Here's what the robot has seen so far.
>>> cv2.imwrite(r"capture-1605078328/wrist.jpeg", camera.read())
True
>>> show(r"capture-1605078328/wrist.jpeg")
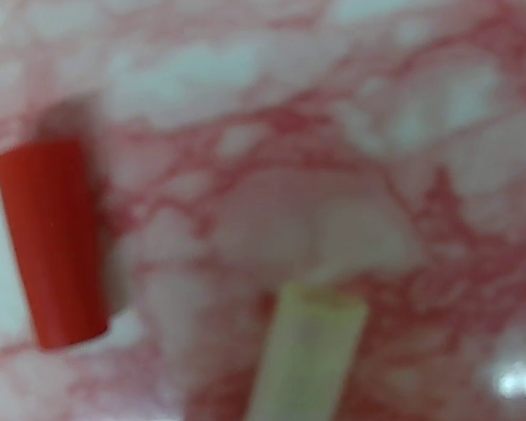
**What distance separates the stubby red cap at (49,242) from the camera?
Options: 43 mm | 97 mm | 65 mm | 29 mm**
97 mm

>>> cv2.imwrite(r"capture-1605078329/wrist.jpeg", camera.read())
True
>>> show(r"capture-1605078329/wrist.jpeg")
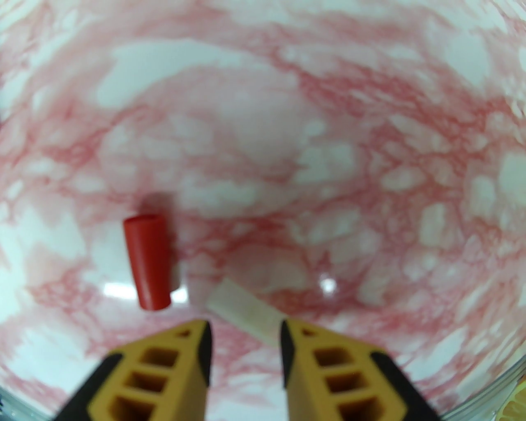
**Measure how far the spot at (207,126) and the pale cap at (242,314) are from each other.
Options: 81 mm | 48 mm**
81 mm

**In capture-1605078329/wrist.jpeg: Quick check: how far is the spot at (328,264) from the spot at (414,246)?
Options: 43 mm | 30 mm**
43 mm

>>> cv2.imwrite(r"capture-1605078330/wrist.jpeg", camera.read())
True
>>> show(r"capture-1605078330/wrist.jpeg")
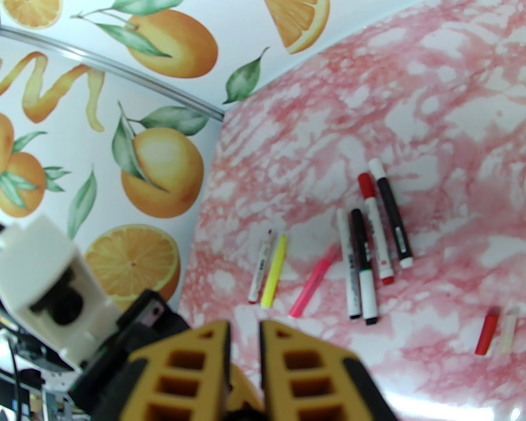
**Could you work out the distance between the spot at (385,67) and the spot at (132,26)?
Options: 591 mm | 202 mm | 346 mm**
591 mm

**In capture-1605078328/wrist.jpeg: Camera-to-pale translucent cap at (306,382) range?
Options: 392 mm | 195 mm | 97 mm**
97 mm

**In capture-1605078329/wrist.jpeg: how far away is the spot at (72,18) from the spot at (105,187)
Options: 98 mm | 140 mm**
98 mm

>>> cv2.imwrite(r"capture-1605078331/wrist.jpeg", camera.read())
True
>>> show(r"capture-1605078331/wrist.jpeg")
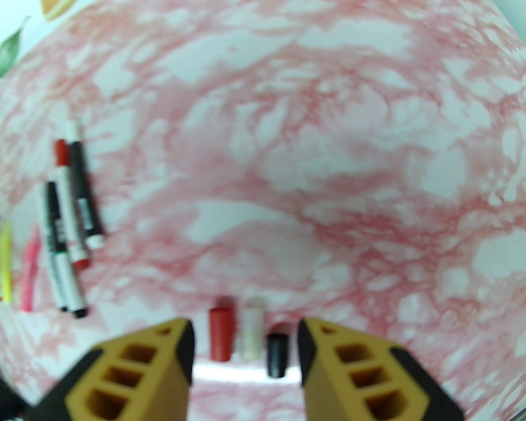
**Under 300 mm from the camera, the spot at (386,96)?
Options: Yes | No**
Yes

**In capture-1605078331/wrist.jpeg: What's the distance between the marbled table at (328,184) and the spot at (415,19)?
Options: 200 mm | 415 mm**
200 mm

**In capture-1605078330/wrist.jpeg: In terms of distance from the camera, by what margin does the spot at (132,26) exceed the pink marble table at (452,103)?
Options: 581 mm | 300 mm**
300 mm

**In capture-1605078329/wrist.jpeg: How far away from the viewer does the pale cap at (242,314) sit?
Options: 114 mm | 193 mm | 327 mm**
114 mm

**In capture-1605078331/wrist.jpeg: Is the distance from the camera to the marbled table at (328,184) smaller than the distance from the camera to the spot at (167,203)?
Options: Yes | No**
Yes

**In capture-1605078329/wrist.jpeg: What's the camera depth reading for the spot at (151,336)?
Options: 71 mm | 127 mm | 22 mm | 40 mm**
71 mm

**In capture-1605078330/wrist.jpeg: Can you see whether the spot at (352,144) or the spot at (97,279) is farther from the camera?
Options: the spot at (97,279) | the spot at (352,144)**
the spot at (97,279)

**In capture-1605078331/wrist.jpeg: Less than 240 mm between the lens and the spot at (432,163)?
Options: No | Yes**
Yes

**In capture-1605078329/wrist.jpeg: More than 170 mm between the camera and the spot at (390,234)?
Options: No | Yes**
No

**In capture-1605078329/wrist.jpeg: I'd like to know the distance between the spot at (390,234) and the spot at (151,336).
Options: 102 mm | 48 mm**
102 mm

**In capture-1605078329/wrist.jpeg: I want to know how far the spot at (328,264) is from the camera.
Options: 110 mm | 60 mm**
110 mm

